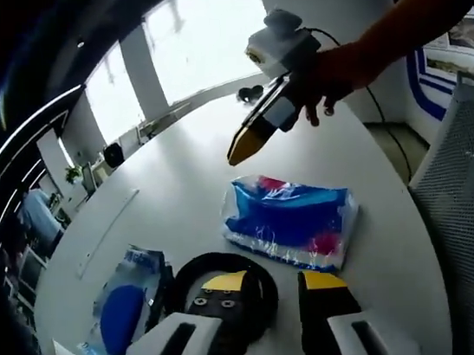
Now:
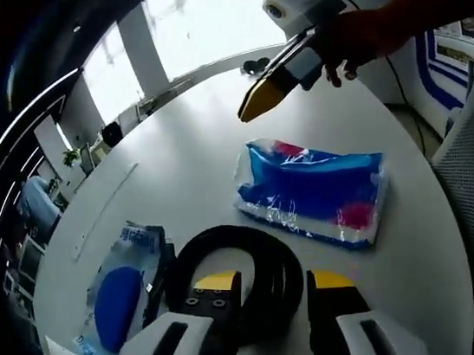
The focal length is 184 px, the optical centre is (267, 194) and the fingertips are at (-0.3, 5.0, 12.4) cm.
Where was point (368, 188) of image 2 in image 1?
[336, 219]
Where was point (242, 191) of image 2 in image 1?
[229, 223]
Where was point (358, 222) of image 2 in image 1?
[327, 249]
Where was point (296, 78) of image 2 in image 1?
[274, 126]
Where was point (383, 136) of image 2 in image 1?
[364, 164]
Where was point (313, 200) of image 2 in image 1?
[289, 231]
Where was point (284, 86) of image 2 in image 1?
[263, 134]
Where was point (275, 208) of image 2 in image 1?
[258, 237]
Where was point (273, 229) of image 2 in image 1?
[255, 256]
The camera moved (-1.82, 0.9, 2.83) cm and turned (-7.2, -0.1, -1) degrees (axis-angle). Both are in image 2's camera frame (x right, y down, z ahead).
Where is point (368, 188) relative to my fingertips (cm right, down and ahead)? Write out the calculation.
Same point in image 1: (336, 219)
Lens distortion: too large to triangulate
Estimated depth ≈ 13.2 cm
Right of the camera ≈ 8.1 cm
Down from the camera ≈ -0.5 cm
Offset = (right, down, depth) - fingertips = (8.1, -0.5, 13.2) - (-0.3, 5.0, 12.4) = (8.4, -5.5, 0.8) cm
If I closed now, would that point be between the fingertips? no
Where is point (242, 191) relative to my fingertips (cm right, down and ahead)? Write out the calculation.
Same point in image 1: (229, 223)
Lens distortion: small
Corrected for the turn = (229, 223) rotated by (7.2, 0.1, 1) degrees = (229, 199)
Parallax in x = 229 - 242 = -13 px
Pixels from centre = 229 - 267 = -38 px
Depth = (focal length * move right - pixels from centre * move ahead) / parallax = (184 * (-1.82) - (-38) * 2.83) / (-13) = (-334.88 - (-107.54)) / (-13) = -227.34 / (-13) = 17.5 cm
Right of the camera = (x - centre x) * depth / focal length = (242 - 267) * 17.5 / 184 = -2.4 cm
Down from the camera = (y - centre y) * depth / focal length = (191 - 194) * 17.5 / 184 = -0.3 cm
Offset = (right, down, depth) - fingertips = (-2.4, -0.3, 17.5) - (-0.3, 5.0, 12.4) = (-2.1, -5.3, 5.1) cm
If I closed now, would that point be between the fingertips? no
